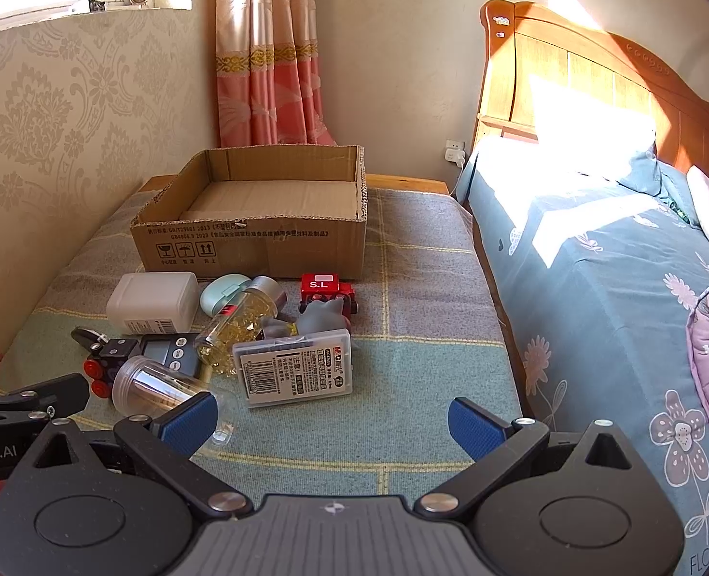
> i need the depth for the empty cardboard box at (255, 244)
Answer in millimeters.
About 350 millimeters from the camera.
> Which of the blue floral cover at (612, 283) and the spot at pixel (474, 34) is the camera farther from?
Farther: the spot at pixel (474, 34)
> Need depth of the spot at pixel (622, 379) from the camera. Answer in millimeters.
I'd say 465 millimeters.
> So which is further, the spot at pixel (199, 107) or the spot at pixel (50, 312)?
My answer is the spot at pixel (199, 107).
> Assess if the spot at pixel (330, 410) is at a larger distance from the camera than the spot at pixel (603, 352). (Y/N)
N
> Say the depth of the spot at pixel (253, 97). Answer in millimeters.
Estimated at 891 millimeters.
